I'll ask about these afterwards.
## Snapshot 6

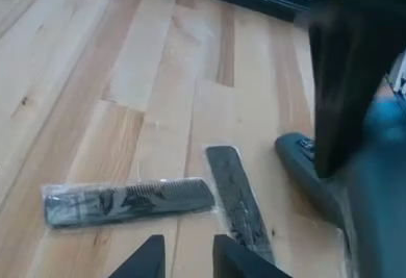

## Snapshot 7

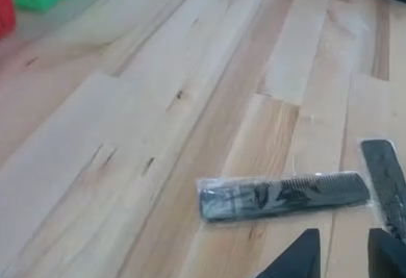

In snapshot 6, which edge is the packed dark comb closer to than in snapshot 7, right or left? left
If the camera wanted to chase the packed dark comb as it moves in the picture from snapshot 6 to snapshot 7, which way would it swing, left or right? right
